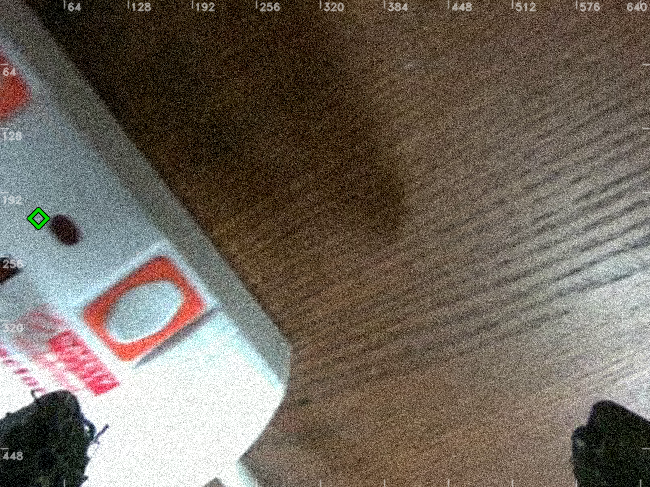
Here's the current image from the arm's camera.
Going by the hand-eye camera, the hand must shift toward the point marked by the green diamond up.
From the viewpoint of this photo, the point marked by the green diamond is 10.2 centimeters away.
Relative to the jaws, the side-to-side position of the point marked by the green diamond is 5.9 centimeters left.
